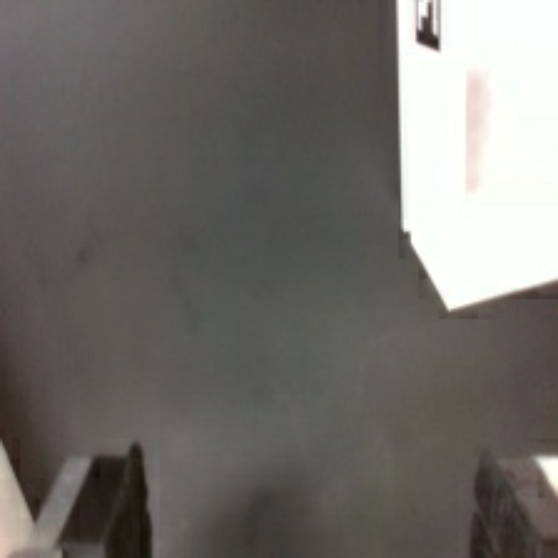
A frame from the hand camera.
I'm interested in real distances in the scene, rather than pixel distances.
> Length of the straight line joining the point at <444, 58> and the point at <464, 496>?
~0.130 meters
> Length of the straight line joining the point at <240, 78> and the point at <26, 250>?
~0.093 meters
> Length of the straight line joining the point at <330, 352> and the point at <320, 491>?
~0.042 meters
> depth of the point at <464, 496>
0.189 meters from the camera.
